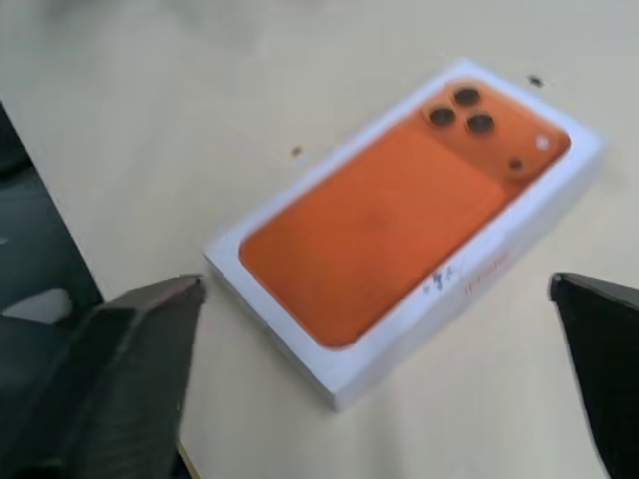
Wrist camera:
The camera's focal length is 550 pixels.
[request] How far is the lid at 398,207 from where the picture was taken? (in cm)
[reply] 23.7 centimeters
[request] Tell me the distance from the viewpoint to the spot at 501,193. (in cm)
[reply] 23.0 centimeters
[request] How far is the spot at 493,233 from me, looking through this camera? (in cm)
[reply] 22.2 centimeters
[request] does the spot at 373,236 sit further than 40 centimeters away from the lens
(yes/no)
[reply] no
